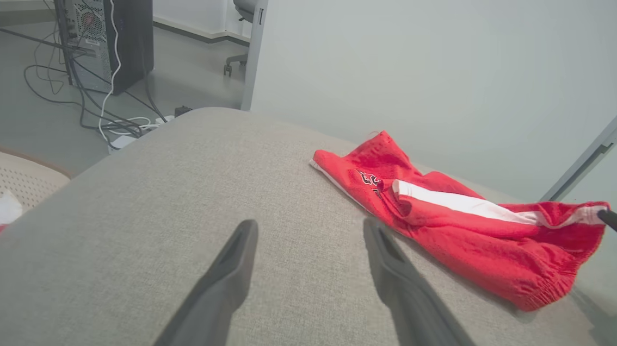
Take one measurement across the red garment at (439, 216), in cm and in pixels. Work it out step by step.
Actual size ≈ 27.9 cm
Opposite edges: (333, 182), (582, 262)
Size in the image = √((582 − 333)² + (262 − 182)²) = 262 px
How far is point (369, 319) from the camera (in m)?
0.213
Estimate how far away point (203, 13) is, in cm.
236.8
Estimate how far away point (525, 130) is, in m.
0.724
